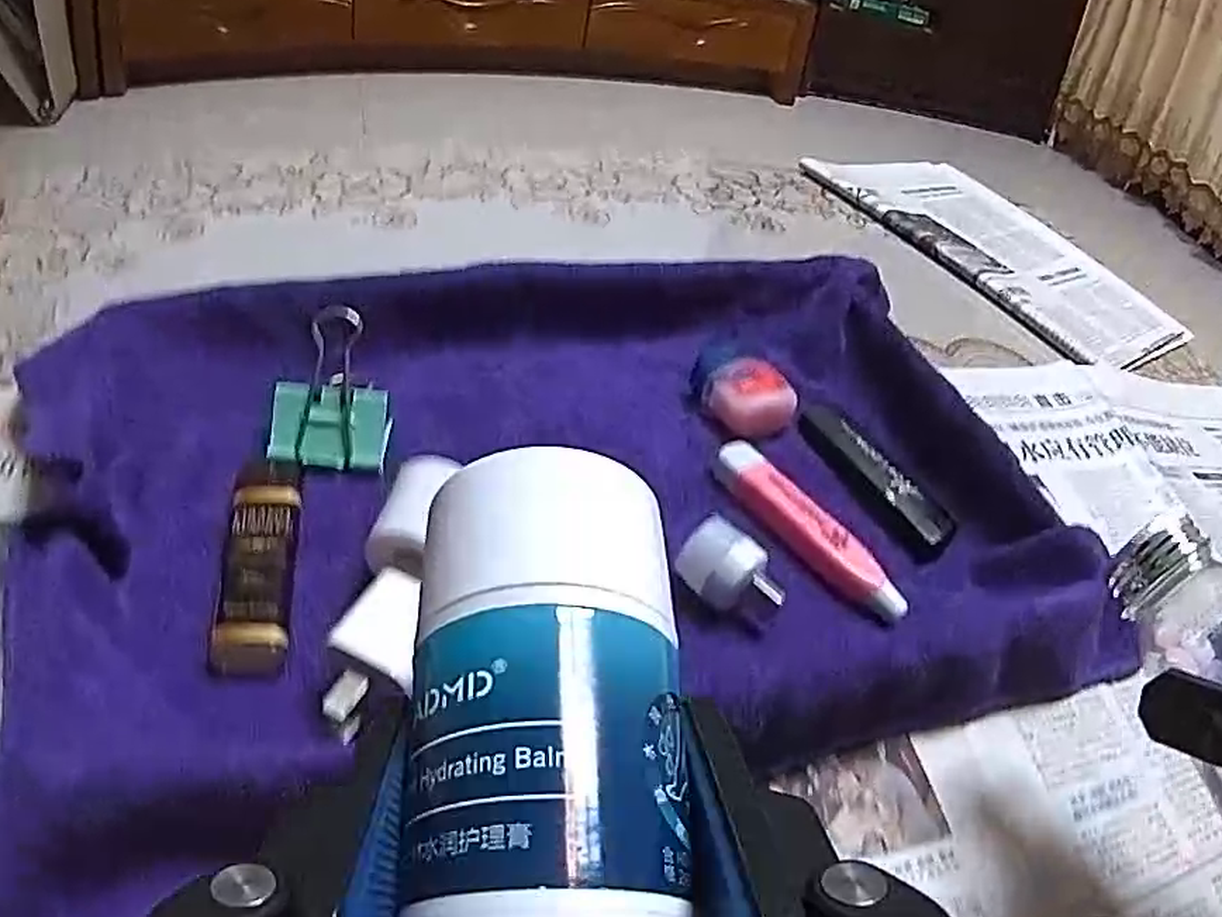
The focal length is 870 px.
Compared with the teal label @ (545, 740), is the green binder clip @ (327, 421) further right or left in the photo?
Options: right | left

left

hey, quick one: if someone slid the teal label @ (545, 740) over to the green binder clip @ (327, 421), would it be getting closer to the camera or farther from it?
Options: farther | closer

farther

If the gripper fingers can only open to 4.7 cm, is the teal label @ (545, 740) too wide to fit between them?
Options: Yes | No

No

